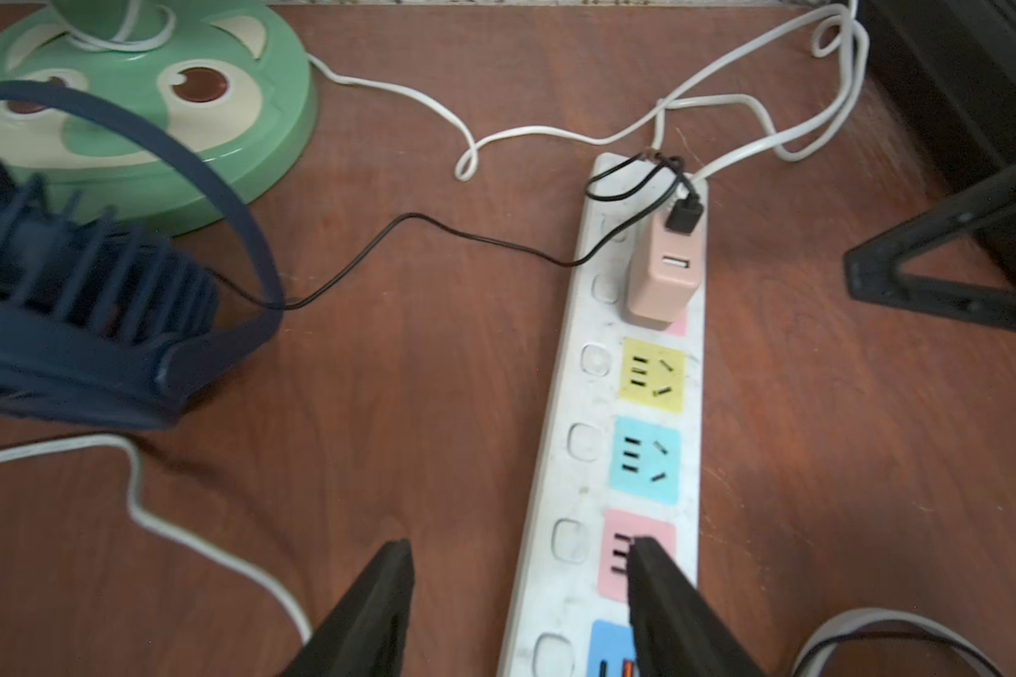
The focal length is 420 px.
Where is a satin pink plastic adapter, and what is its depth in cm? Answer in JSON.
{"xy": [661, 281], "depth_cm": 19.1}
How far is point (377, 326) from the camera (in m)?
0.24
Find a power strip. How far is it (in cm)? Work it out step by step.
Position in the image: (587, 398)
Opposite edges: (540, 442), (700, 471)
Size in pixels = √((700 - 540)² + (471 - 442)²) = 163 px
True size ≈ 7.9 cm
Depth = focal length × true size / size in pixels = 420 × 7.9 / 163 = 20.4 cm
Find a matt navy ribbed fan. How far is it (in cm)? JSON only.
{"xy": [67, 321], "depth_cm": 13.8}
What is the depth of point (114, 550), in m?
0.19
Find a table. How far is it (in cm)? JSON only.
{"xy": [426, 423], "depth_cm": 22.5}
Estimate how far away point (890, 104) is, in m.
0.37
